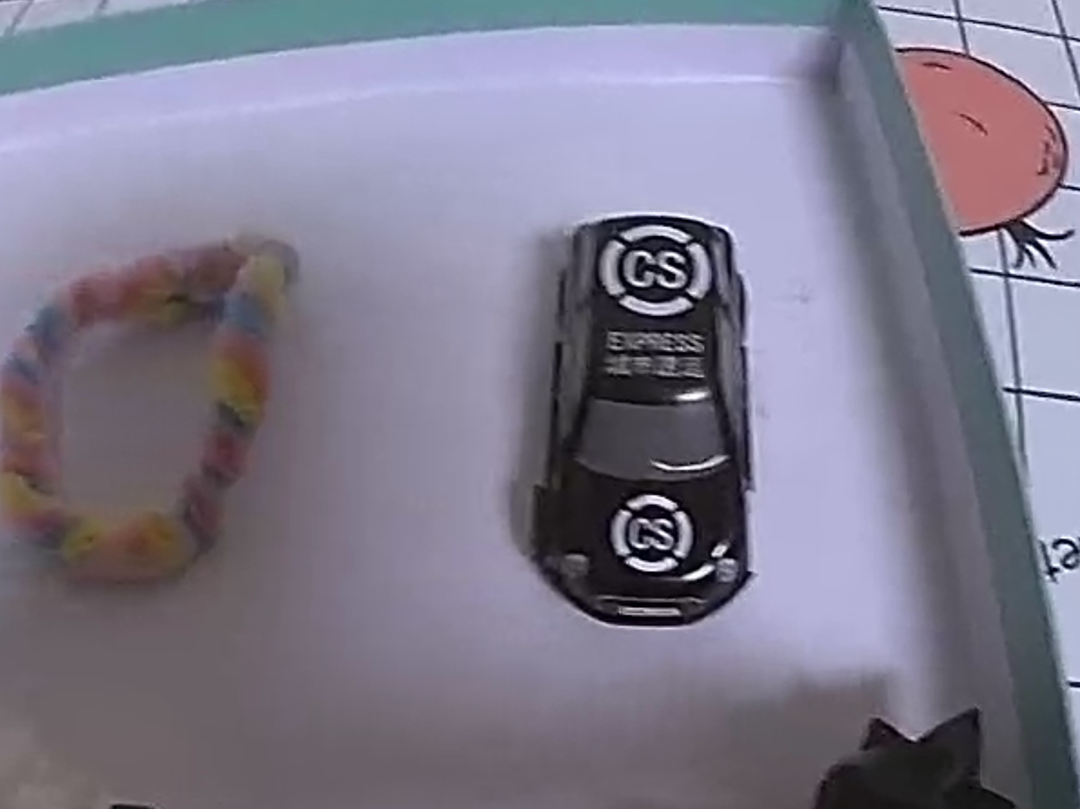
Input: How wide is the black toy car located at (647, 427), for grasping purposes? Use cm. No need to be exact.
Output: 3 centimetres
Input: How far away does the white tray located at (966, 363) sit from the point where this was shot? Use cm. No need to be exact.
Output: 18 centimetres
